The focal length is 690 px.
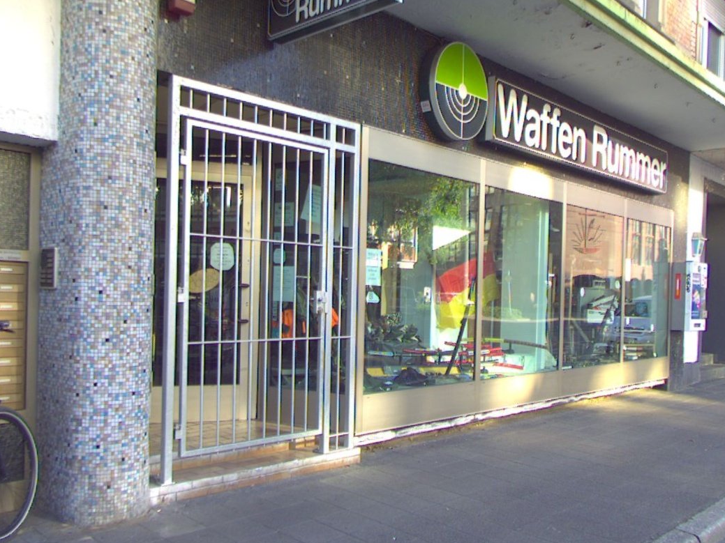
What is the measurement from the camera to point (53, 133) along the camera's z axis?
4094 millimetres

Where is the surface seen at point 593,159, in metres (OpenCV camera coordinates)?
(2.67, -1.24, 8.35)

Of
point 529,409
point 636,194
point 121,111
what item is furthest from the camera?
point 636,194

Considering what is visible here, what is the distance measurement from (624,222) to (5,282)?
10.1 metres

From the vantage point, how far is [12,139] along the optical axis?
4.15 metres

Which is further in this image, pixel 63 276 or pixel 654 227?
pixel 654 227

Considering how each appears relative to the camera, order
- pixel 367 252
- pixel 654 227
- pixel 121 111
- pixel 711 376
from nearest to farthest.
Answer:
pixel 121 111 < pixel 367 252 < pixel 654 227 < pixel 711 376

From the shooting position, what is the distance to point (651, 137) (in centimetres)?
964

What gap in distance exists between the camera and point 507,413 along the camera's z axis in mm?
7836

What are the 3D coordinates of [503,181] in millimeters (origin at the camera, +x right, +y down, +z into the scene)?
(1424, -881, 7257)

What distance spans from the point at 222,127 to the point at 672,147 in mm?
8317

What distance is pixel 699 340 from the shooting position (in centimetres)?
1201

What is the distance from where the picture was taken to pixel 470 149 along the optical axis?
270 inches

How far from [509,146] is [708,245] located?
8.51 metres

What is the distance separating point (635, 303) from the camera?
1151 centimetres

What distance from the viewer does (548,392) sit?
7998 mm

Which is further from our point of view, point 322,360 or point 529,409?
point 529,409

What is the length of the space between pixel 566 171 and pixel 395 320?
2654mm

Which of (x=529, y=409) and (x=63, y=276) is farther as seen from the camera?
(x=529, y=409)

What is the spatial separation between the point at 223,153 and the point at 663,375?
8.39 m

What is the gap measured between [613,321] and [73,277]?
27.8 feet

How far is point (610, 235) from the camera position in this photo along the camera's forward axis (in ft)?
37.5

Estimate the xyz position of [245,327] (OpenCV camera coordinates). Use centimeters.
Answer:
(-102, 47, 589)
